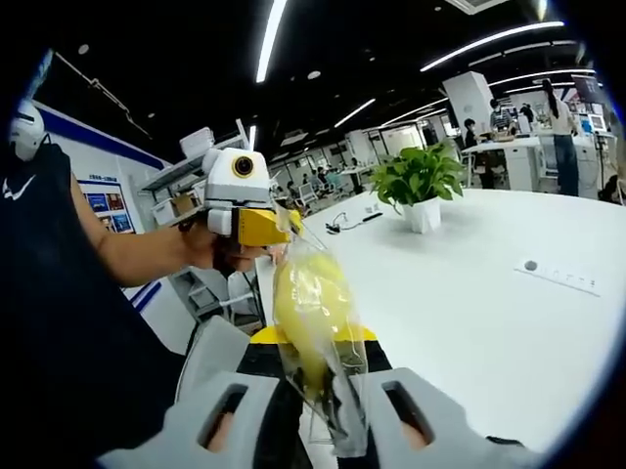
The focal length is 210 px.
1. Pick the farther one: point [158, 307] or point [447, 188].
Looking at point [158, 307] and point [447, 188], the one further back is point [158, 307].
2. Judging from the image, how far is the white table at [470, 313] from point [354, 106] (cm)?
The estimated distance from point [354, 106] to the white table at [470, 313] is 584cm.
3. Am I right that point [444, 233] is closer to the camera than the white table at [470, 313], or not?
No
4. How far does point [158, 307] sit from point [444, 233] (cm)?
The estimated distance from point [158, 307] to point [444, 233] is 246cm.
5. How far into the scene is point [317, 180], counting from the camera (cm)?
From the viewpoint of this photo, point [317, 180] is 581cm away.
